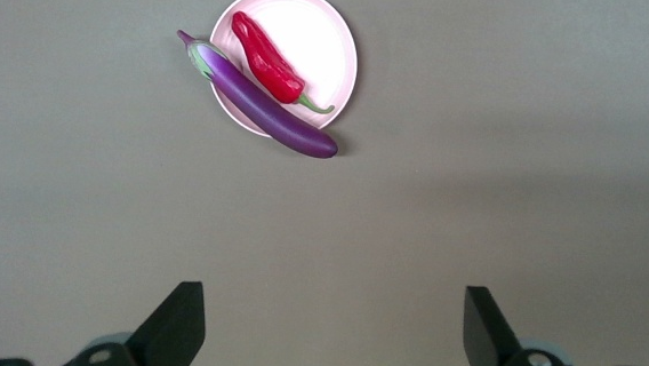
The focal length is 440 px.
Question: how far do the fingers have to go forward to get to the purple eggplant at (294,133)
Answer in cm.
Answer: ~39.8 centimeters.

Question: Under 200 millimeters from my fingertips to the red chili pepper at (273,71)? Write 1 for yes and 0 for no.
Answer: 0

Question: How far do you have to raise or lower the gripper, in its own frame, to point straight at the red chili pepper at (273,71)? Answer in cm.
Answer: Up: 11.9 centimeters.

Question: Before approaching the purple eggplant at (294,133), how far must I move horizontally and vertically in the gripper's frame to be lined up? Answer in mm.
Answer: Left: 76 millimeters, then up: 42 millimeters.

